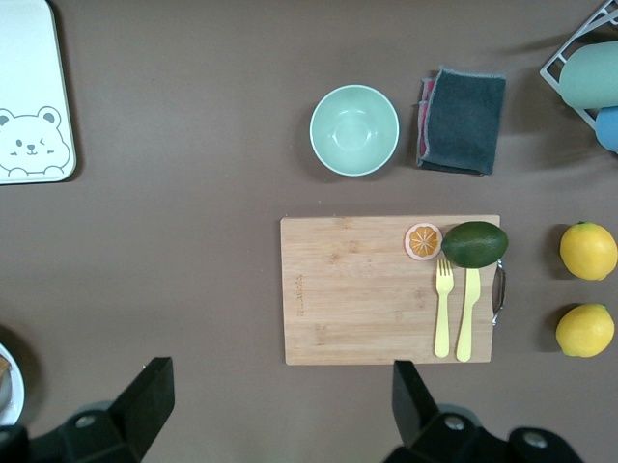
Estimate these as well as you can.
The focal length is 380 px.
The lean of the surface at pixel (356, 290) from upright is 90 degrees.
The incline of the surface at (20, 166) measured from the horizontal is 1 degree.
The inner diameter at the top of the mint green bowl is 11 centimeters.
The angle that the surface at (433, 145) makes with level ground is 33 degrees.
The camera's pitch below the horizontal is 81 degrees.
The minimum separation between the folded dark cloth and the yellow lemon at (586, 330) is 24 centimeters.
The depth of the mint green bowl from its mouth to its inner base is 4 centimeters.
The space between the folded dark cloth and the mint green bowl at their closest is 4 centimeters.
